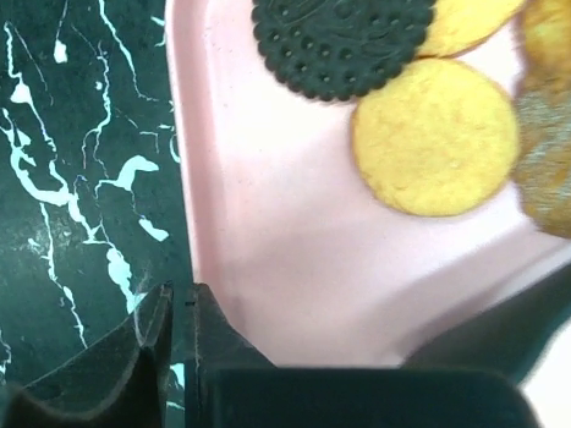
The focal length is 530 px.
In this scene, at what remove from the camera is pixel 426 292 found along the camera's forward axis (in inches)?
6.37

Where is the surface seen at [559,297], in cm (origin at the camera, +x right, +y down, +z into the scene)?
(6.3, 2.0, 13.2)

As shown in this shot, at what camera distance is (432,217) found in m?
0.159

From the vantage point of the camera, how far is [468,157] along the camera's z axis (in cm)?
15.0

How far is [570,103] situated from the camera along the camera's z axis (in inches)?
5.56

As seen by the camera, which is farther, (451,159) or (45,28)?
(45,28)

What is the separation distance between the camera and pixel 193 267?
162 millimetres

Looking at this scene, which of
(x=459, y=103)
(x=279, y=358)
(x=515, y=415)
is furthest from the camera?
(x=279, y=358)

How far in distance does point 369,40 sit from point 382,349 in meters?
0.089

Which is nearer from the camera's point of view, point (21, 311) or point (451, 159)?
point (451, 159)

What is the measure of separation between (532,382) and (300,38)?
11.7 centimetres

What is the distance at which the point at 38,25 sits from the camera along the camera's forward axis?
0.172m

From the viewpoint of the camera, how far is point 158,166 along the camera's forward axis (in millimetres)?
172

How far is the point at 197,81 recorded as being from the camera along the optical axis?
0.528 feet

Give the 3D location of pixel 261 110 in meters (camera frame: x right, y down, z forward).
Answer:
(-0.008, -0.031, 0.161)

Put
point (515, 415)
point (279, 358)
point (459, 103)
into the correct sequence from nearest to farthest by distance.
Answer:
point (515, 415) → point (459, 103) → point (279, 358)

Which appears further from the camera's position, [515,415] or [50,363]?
[50,363]

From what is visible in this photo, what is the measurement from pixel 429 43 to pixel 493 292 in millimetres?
71

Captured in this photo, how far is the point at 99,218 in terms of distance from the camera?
17.7 centimetres

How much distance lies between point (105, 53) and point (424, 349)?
13.3 centimetres

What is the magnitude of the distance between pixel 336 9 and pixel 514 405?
0.124m

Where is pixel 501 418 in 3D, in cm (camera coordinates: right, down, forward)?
(1.7, 1.6, 4.4)

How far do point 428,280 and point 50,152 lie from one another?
0.428ft
